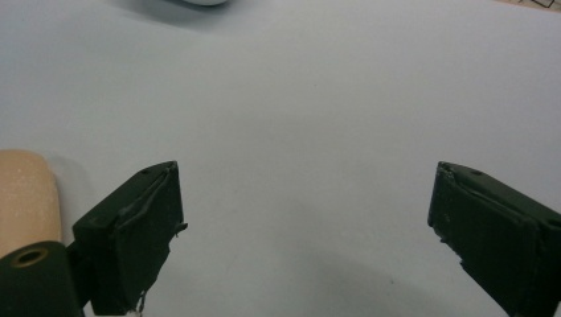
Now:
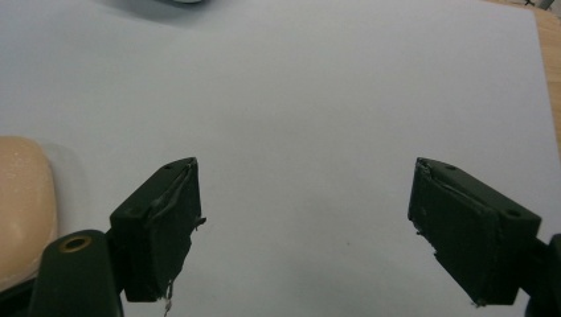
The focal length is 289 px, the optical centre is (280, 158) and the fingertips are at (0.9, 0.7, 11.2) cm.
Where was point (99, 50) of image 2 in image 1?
[112, 54]
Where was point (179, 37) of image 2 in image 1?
[196, 41]
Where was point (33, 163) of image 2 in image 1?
[37, 181]
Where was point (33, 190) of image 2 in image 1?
[36, 214]
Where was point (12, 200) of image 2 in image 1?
[11, 226]
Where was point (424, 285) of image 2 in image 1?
out of view
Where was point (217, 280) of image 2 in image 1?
out of view
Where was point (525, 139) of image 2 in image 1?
out of view
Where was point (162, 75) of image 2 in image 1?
[177, 82]
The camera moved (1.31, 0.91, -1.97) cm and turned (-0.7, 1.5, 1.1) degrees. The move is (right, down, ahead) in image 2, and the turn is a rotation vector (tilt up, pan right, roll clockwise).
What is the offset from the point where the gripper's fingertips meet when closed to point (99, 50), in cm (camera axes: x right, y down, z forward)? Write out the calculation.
Same point in image 1: (112, 54)
Lens distortion: small
With the camera's turn undone = (112, 54) rotated by (0.7, -1.5, -1.1) degrees = (99, 52)
Parallax in y = 52 - 50 = 2 px, too small to triangulate
Depth by eye ≈ 24.7 cm
Right of the camera = (x - centre x) · depth / focal length = (99 - 280) · 24.7 / 289 = -15.5 cm
Down from the camera = (y - centre y) · depth / focal length = (50 - 158) · 24.7 / 289 = -9.2 cm
Offset = (right, down, depth) - fingertips = (-15.5, -9.2, 24.7) - (0.9, 0.7, 11.2) = (-16.4, -9.9, 13.5) cm
Between the fingers? no
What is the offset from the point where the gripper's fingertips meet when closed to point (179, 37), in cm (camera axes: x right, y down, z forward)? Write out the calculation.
Same point in image 1: (196, 41)
Lens distortion: small
With the camera's turn undone = (196, 41) rotated by (0.7, -1.5, -1.1) degrees = (185, 38)
Parallax in x = 185 - 179 = 6 px, too small to triangulate
Depth by eye ≈ 26.1 cm
Right of the camera = (x - centre x) · depth / focal length = (179 - 280) · 26.1 / 289 = -9.1 cm
Down from the camera = (y - centre y) · depth / focal length = (37 - 158) · 26.1 / 289 = -10.9 cm
Offset = (right, down, depth) - fingertips = (-9.1, -10.9, 26.1) - (0.9, 0.7, 11.2) = (-10.0, -11.6, 14.9) cm
Between the fingers? no
